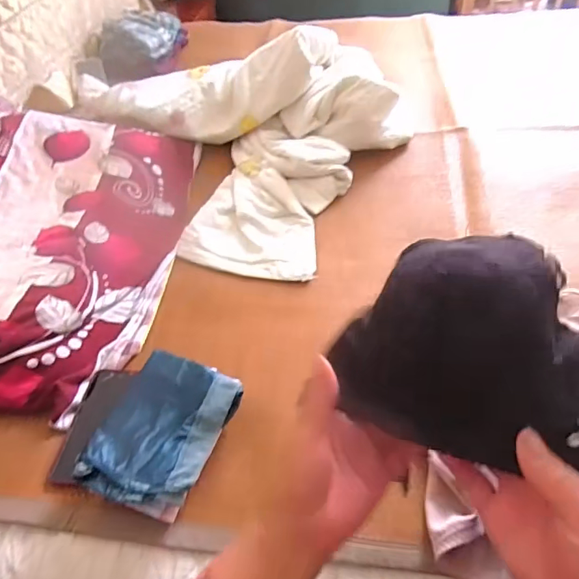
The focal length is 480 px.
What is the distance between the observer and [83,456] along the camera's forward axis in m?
0.542

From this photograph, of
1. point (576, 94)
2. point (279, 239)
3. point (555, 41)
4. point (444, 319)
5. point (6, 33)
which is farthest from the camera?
point (555, 41)

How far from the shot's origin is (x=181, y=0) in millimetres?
1966

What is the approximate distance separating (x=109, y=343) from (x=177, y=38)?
41.07 inches

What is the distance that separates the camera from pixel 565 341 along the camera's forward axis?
281 mm

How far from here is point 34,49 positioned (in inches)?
43.62

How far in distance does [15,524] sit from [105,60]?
1.126 m

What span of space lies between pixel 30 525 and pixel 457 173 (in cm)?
86.2

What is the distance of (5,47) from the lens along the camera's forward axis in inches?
41.15

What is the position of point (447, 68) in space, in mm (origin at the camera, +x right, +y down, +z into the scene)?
(525, -735, 1595)

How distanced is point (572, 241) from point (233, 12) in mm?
1848

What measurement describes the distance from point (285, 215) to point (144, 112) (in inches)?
15.80

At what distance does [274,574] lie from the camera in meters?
0.276

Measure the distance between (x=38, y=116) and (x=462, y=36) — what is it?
140.9 centimetres

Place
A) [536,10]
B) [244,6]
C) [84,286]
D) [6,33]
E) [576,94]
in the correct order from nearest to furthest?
[84,286] < [6,33] < [576,94] < [536,10] < [244,6]

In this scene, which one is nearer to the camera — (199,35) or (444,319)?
(444,319)

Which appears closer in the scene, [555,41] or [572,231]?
[572,231]

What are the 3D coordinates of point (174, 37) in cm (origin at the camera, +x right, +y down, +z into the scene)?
(-32.7, -71.4, 135.8)

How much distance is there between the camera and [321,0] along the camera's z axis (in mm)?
2040

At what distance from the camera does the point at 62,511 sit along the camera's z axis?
1.805ft

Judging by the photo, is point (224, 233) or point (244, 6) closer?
point (224, 233)

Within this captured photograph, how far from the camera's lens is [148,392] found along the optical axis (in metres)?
0.605

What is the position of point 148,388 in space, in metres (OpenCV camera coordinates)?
(-0.180, 0.125, 0.608)
